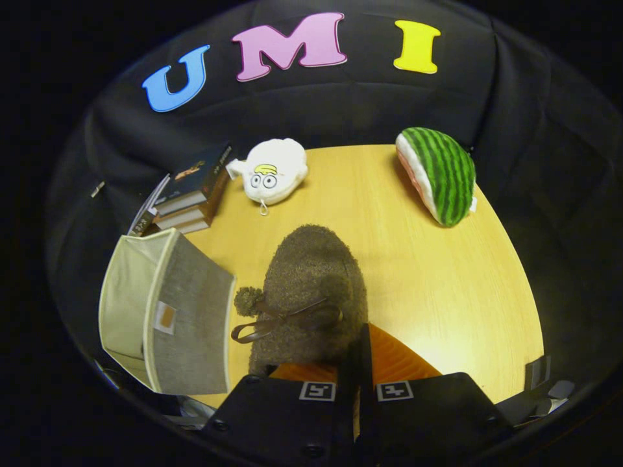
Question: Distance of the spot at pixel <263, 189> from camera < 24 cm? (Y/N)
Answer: N

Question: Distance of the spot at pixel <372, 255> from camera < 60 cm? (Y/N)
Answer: Y

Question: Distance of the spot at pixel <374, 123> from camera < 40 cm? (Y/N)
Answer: N

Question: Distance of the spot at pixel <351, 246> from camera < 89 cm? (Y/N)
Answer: Y

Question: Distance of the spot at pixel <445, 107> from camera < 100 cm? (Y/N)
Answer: Y

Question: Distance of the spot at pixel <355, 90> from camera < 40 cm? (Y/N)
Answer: N

